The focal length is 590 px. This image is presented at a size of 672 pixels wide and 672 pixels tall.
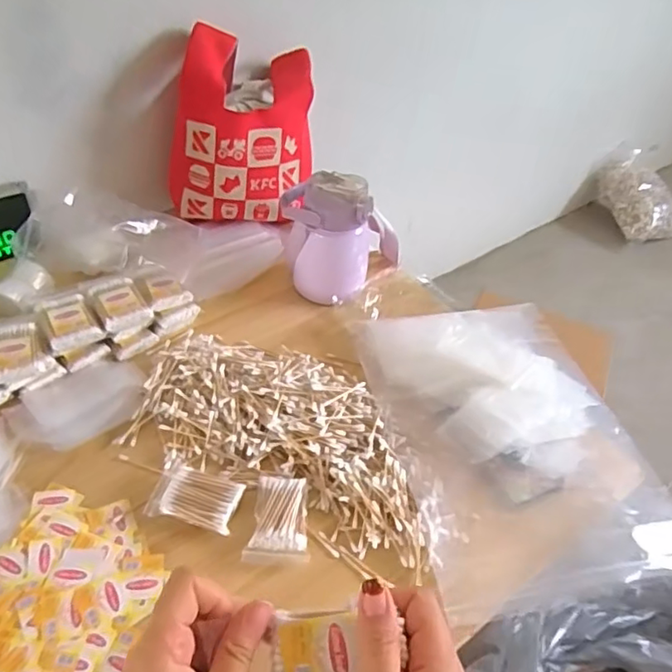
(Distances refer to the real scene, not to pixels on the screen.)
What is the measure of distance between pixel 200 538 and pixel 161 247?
0.41 meters

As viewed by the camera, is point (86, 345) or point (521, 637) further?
point (521, 637)

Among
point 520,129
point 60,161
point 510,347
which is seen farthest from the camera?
point 520,129

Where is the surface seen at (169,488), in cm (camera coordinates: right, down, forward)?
(-17.1, 15.6, 60.0)

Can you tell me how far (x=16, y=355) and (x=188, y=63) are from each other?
1.482ft

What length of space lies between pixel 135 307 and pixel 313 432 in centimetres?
27.3

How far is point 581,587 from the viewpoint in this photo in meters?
0.56

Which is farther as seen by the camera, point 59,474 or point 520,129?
point 520,129

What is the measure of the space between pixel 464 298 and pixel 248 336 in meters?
0.90

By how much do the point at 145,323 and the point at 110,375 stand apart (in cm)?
8.0

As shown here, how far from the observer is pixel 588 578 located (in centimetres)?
56.0

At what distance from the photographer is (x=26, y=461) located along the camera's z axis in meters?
0.62

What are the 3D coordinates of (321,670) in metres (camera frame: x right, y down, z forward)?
(-0.007, 0.178, 0.310)

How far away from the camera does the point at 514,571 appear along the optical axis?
581 millimetres

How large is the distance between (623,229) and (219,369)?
5.449ft

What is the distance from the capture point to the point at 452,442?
65.8 centimetres

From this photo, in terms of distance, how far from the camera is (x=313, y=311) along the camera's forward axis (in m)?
0.83

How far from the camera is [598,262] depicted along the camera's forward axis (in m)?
1.84

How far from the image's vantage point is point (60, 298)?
709mm

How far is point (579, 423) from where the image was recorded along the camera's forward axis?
682mm

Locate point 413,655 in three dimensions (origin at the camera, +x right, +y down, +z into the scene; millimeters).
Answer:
(41, 170, 312)

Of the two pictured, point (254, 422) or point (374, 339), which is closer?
point (254, 422)

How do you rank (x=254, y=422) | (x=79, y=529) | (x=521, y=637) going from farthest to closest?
(x=521, y=637) > (x=254, y=422) > (x=79, y=529)
